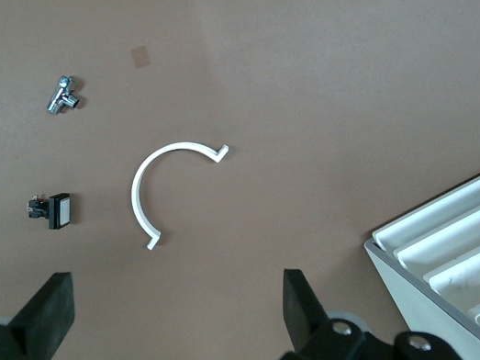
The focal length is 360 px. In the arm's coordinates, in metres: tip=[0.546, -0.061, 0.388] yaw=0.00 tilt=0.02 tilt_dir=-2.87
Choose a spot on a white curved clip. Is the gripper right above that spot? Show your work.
White curved clip: pixel (214, 155)
Spot straight below the gripper: (199, 160)
Error right in the image ≈ 0.022 m
Error up in the image ≈ 0.009 m
Image right, in the arm's axes = (cos(yaw), sin(yaw)) = (cos(0.00), sin(0.00)) = (1.000, 0.000)
Image up, in the arm's axes = (-sin(yaw), cos(yaw)) = (0.000, 1.000)
Move = error right × image right + error up × image up = 0.022 × (1.000, 0.000) + 0.009 × (0.000, 1.000) = (0.022, 0.009) m
Target = tip + move = (0.546, -0.061) + (0.022, 0.009) = (0.568, -0.052) m
Distance to move = √(0.022² + 0.009²) = 0.024 m
Lined up (within 0.02 m)? 0.024 ≥ 0.02, so no
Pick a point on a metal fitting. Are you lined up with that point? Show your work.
Metal fitting: pixel (63, 97)
Spot straight below the gripper: (199, 160)
Error right in the image ≈ -0.203 m
Error up in the image ≈ 0.101 m
Image right, in the arm's axes = (cos(yaw), sin(yaw)) = (cos(0.00), sin(0.00)) = (1.000, 0.000)
Image up, in the arm's axes = (-sin(yaw), cos(yaw)) = (0.000, 1.000)
Move = error right × image right + error up × image up = -0.203 × (1.000, 0.000) + 0.101 × (0.000, 1.000) = (-0.203, 0.101) m
Target = tip + move = (0.546, -0.061) + (-0.203, 0.101) = (0.343, 0.040) m
Distance to move = √((-0.203)² + 0.101²) = 0.227 m
Lined up (within 0.02 m)? 0.227 ≥ 0.02, so no
